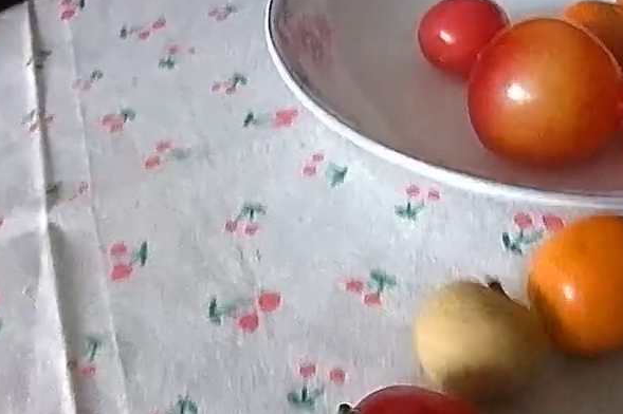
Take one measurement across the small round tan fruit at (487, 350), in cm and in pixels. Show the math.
True size ≈ 2.8 cm
Endpoints: (425, 302), (528, 383)
Apparent size = √((528 - 425)² + (383 - 302)²) = 131 px
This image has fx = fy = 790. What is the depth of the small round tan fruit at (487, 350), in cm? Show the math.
Distance = focal length · true size / apparent size = 790 · 2.8 / 131 = 16.9 cm
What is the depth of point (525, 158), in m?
0.200
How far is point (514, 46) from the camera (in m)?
0.190
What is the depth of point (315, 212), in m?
0.215
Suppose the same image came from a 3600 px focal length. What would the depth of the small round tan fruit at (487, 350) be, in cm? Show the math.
Distance = focal length · true size / apparent size = 3600 · 2.8 / 131 = 76.9 cm
